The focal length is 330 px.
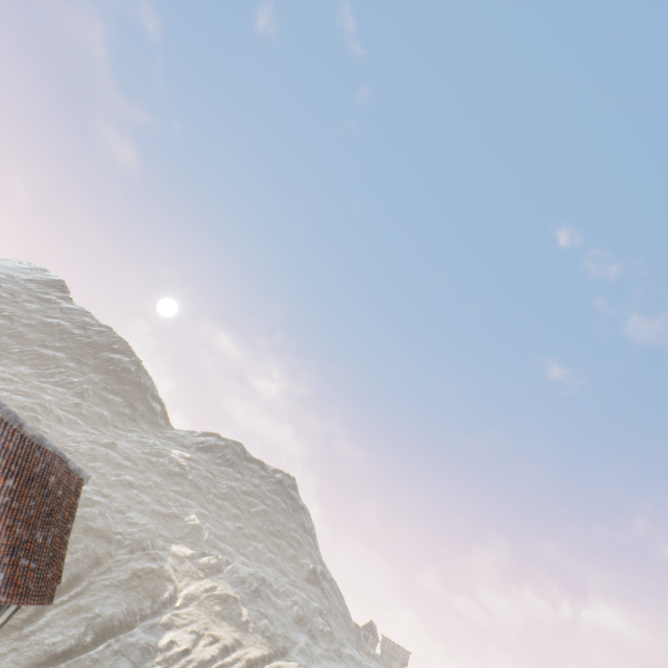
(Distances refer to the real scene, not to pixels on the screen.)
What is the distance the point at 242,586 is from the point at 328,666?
15.7m

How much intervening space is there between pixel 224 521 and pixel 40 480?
240ft

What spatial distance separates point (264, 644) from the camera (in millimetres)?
40438

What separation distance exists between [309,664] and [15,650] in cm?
3349

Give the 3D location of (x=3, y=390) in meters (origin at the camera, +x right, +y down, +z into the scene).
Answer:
(-57.89, 9.97, 58.53)

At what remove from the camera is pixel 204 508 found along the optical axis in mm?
69875

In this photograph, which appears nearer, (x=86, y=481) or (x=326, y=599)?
(x=86, y=481)

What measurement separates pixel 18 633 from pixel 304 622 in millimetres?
42421

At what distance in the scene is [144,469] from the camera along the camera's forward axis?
66.6m

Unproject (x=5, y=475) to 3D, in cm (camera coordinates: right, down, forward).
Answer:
(-840, 362, 855)

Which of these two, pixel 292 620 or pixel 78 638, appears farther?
pixel 292 620

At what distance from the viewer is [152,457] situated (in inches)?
2938

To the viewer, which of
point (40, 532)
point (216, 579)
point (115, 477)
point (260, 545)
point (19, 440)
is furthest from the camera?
point (260, 545)

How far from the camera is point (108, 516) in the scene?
43312 millimetres

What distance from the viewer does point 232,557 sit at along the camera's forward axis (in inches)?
2311

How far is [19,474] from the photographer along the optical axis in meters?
9.00

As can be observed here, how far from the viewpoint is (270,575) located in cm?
6291

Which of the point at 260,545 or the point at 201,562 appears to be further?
the point at 260,545

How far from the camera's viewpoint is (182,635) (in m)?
33.4

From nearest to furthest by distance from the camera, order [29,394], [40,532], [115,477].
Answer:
[40,532]
[115,477]
[29,394]

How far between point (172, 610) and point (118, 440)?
47.6 meters

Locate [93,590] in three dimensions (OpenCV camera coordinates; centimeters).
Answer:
(-2288, 2437, 3177)

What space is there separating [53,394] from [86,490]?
1521 inches
